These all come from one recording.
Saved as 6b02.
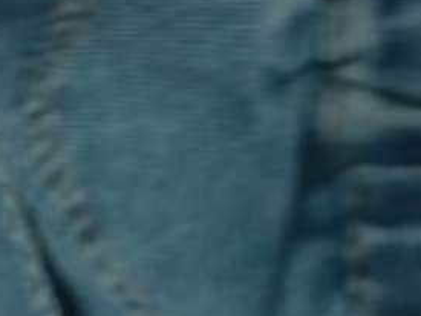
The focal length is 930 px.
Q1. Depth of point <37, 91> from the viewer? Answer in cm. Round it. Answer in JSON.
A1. {"result_cm": 18}

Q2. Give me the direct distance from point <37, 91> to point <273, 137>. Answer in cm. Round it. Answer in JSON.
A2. {"result_cm": 6}

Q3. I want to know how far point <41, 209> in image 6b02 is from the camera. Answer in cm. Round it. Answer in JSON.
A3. {"result_cm": 19}

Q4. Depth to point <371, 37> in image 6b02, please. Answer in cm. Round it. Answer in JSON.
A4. {"result_cm": 12}

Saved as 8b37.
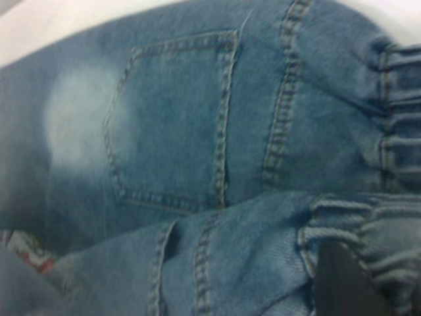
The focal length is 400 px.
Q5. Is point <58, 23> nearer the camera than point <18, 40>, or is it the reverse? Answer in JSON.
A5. {"result": "point <58, 23>"}

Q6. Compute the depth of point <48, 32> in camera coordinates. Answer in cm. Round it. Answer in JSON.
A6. {"result_cm": 41}

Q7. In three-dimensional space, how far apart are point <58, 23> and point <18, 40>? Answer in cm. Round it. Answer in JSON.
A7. {"result_cm": 9}

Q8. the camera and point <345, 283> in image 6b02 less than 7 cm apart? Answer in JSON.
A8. {"result": false}

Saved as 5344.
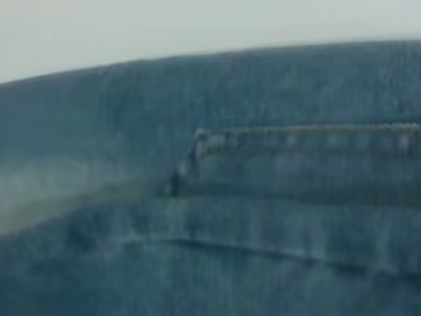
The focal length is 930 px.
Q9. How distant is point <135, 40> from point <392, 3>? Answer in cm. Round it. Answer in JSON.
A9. {"result_cm": 11}

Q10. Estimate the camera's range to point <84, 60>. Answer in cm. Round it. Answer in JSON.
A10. {"result_cm": 38}

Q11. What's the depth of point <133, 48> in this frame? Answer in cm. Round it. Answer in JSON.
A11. {"result_cm": 36}

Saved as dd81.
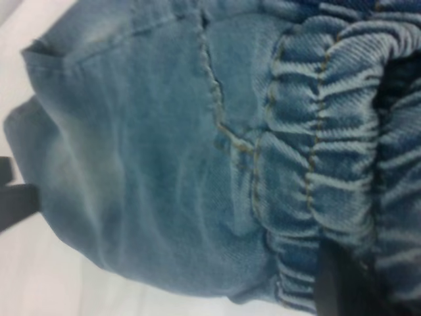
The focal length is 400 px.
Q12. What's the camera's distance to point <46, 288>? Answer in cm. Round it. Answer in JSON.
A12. {"result_cm": 52}

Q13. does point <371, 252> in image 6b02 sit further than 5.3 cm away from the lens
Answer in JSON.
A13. {"result": true}

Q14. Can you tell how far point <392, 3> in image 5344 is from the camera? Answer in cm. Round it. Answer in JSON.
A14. {"result_cm": 29}

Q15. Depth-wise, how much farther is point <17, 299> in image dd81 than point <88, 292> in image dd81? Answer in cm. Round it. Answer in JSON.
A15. {"result_cm": 23}

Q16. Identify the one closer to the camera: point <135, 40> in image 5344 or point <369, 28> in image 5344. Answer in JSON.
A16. {"result": "point <369, 28> in image 5344"}

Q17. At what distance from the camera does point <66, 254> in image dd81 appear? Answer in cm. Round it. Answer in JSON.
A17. {"result_cm": 45}

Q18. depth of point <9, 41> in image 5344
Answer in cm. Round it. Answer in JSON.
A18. {"result_cm": 41}

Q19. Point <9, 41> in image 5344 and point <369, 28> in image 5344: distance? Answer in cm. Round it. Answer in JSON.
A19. {"result_cm": 18}

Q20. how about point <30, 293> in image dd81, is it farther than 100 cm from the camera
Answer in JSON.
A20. {"result": false}

